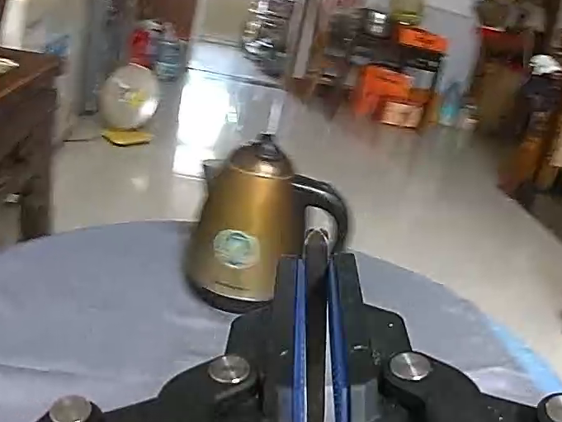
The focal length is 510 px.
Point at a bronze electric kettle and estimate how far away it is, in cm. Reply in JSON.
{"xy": [250, 222], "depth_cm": 63.8}
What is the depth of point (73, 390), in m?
0.443
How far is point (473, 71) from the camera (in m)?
5.092
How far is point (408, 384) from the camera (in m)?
0.075
